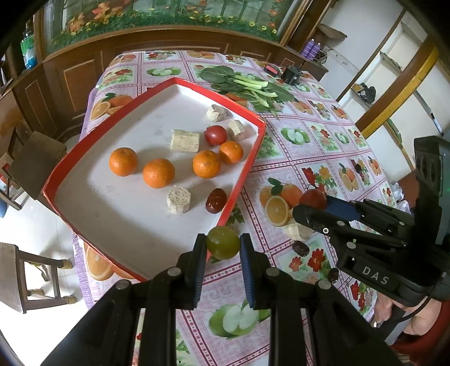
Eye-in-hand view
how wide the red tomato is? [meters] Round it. Probably around 0.03m.
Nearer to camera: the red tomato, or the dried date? Should be the dried date.
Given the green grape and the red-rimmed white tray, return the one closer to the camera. The green grape, by the look of it.
